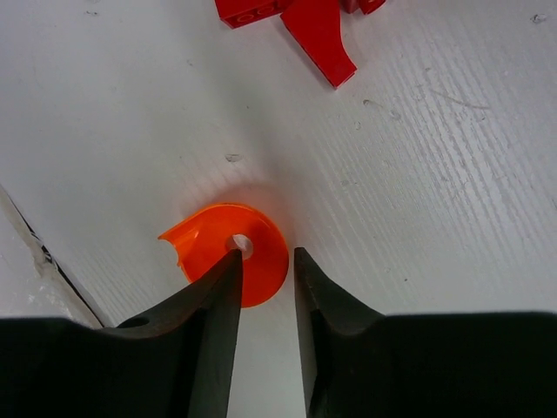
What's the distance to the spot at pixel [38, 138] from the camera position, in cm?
It's about 16 centimetres away.
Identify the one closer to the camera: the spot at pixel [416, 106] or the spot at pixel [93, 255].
The spot at pixel [416, 106] is in front.
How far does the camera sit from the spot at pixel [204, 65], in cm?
About 14 centimetres from the camera.
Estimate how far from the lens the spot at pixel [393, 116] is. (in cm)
About 14 centimetres from the camera.
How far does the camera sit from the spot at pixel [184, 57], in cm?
Approximately 14 centimetres.
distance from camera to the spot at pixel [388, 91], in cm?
Somewhere near 13 centimetres.
